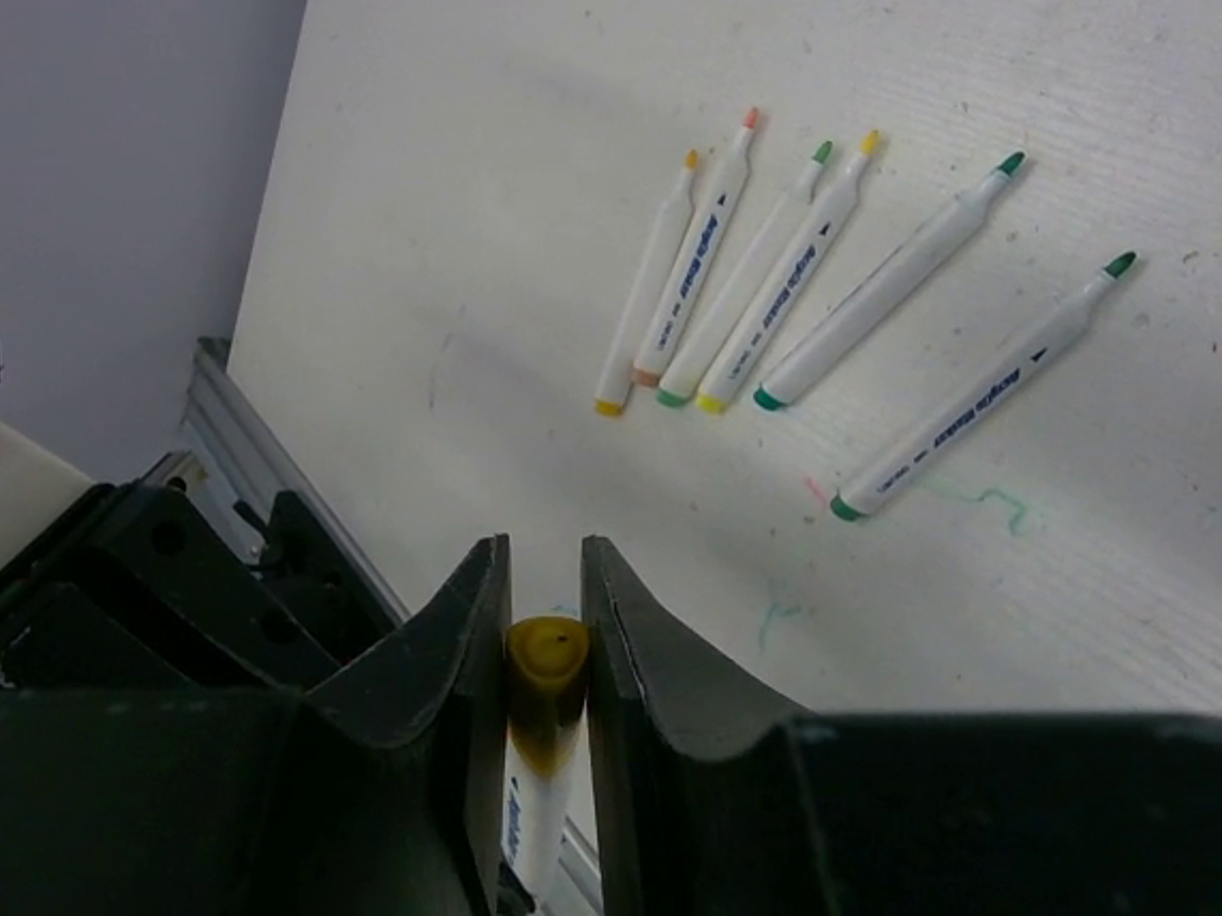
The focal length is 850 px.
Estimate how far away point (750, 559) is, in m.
0.31
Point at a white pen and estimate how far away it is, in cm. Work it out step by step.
Pixel: (1039, 343)
Opposite edges: (838, 514), (1125, 271)
Apparent size = sqrt((1125 - 838)^2 + (514 - 271)^2) = 376 px
Actual size ≈ 10.7 cm
Distance = focal length * actual size / apparent size = 850 * 10.7 / 376 = 24.2 cm
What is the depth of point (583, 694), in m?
0.12
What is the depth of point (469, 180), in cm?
43.9
